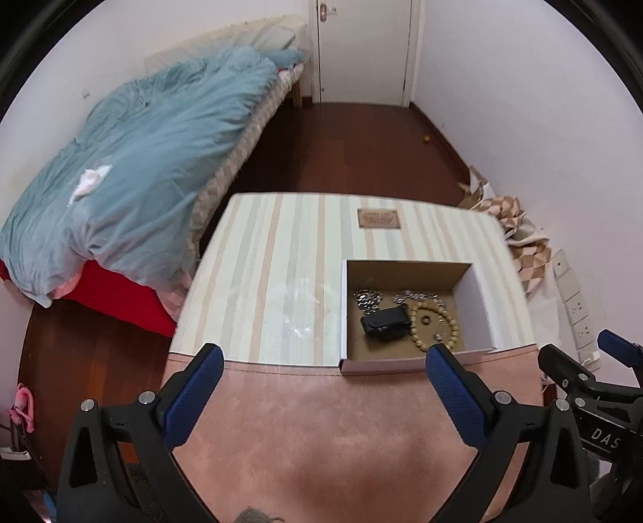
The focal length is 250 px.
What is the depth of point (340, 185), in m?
1.18
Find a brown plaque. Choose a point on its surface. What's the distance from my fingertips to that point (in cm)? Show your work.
Where the fingertips would meet: at (322, 337), depth ≈ 13.1 cm
Brown plaque: at (371, 218), depth ≈ 42.6 cm
Ahead = object depth - fingertip depth = 42.6 - 13.1 = 29.5 cm
Right of the fingertips ≈ 8.7 cm
Down from the fingertips ≈ -13.1 cm
Distance = sqrt(ahead^2 + right^2 + down^2) = sqrt(29.5^2 + 8.7^2 + (-13.1)^2) = 33.4 cm
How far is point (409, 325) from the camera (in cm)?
29.2
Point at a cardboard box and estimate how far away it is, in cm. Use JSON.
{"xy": [454, 282], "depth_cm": 31.9}
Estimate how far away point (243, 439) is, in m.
0.24
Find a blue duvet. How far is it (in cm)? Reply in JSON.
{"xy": [166, 129], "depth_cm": 41.9}
